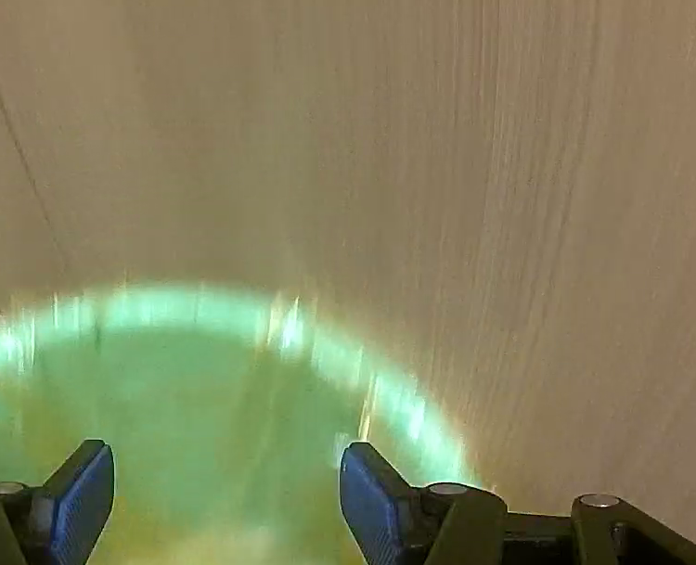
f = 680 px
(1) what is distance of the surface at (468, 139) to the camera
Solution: ~9.1in
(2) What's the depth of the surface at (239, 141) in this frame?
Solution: ~11.9in
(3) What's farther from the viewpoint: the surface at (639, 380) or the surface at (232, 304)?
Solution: the surface at (232, 304)
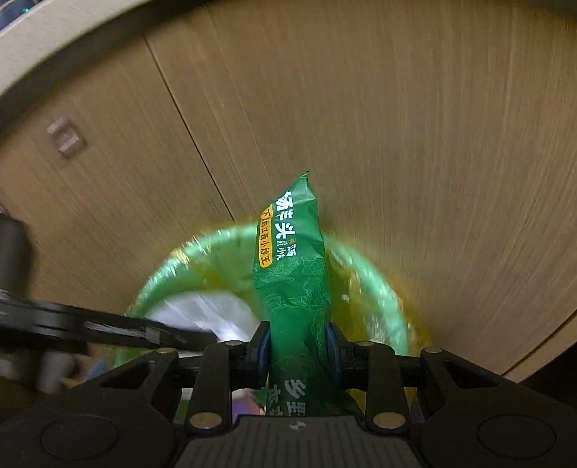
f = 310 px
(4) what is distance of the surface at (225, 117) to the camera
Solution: ~12.6in
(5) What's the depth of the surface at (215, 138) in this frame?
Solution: ~13.6in
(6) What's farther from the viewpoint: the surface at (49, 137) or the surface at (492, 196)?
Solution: the surface at (49, 137)
